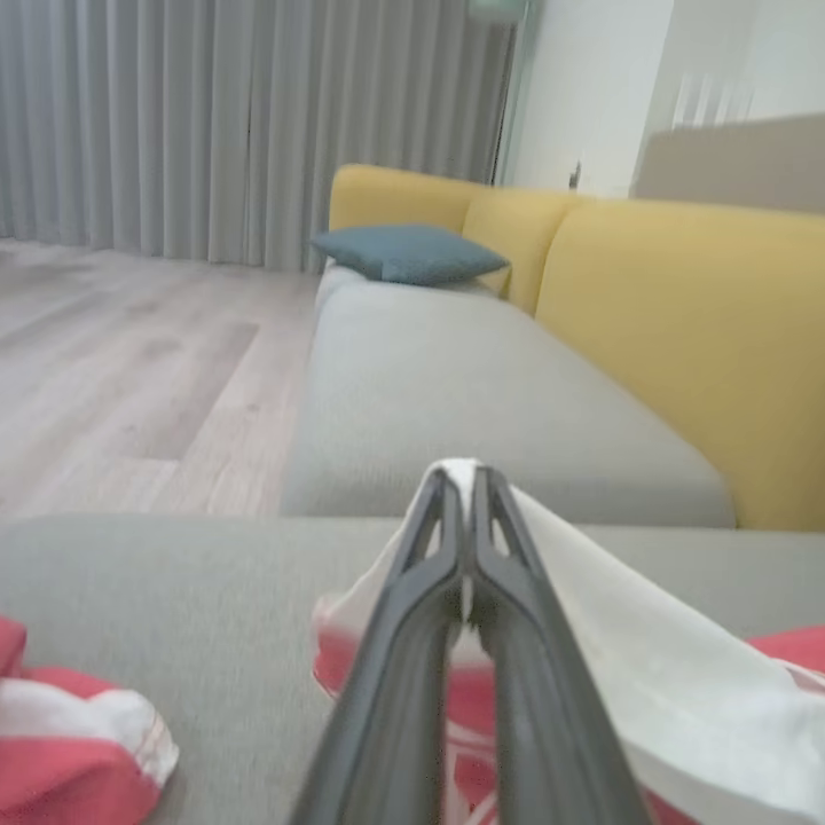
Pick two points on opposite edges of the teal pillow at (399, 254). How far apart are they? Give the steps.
Physical span ≈ 53.9 cm
Edge pixels: (328, 254), (497, 254)
Span in pixels = 497 - 328 = 169 px
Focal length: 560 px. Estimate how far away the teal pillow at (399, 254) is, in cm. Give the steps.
Depth = focal length * physical span / span in pixels = 560 * 53.9 / 169 = 178.6 cm
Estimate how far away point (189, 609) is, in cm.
32.9
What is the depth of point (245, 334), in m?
2.15
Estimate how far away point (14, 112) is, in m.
2.95
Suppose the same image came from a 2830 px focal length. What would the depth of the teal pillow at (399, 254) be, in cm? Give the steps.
Depth = focal length * physical span / span in pixels = 2830 * 53.9 / 169 = 902.6 cm
